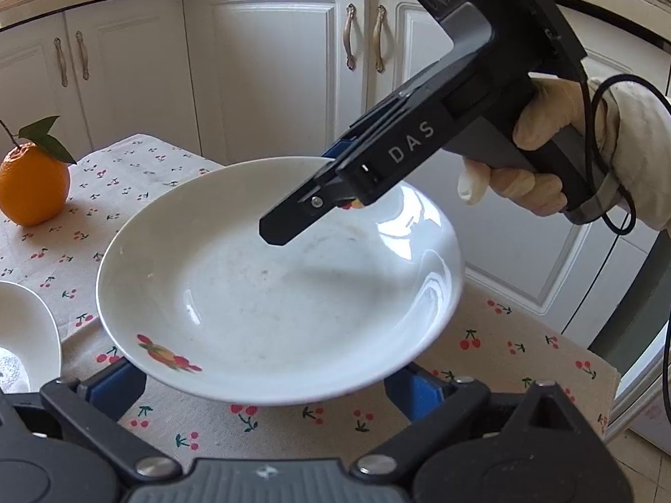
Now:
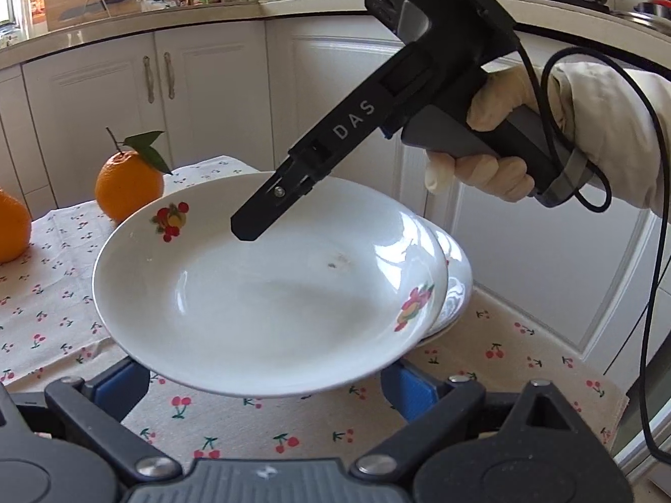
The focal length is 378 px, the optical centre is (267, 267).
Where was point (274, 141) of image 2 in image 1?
[197, 114]
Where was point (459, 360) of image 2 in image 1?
[431, 358]
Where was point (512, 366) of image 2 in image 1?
[491, 353]
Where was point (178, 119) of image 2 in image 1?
[94, 100]
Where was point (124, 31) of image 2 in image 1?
[33, 14]
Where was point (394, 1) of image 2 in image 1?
moved
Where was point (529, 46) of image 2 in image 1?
out of view
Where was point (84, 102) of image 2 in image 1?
out of view
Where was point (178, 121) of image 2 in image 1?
[95, 102]
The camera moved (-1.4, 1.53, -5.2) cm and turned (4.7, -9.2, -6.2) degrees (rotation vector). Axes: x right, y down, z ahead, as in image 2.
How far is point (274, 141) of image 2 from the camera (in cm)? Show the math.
Match in image 1: (197, 114)
Lens distortion: too large to triangulate
Estimated depth ≈ 130.2 cm
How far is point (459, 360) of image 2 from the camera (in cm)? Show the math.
Match in image 1: (431, 358)
Lens distortion: too large to triangulate
Estimated depth ≈ 22.8 cm
